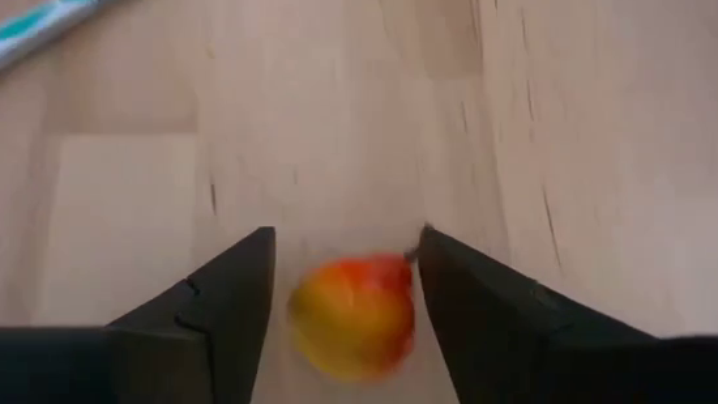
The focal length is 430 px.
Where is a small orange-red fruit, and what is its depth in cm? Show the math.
Pixel: (353, 313)
Endpoints: (292, 322), (414, 314)
Size in pixels = √((414 - 292)² + (322 - 314)²) = 122 px
True size ≈ 2.7 cm
Depth = focal length × true size / size in pixels = 430 × 2.7 / 122 = 9.5 cm
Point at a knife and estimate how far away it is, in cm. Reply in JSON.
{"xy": [26, 24], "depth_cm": 12.8}
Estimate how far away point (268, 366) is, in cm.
11.4
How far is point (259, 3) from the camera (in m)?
0.14
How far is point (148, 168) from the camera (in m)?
0.13
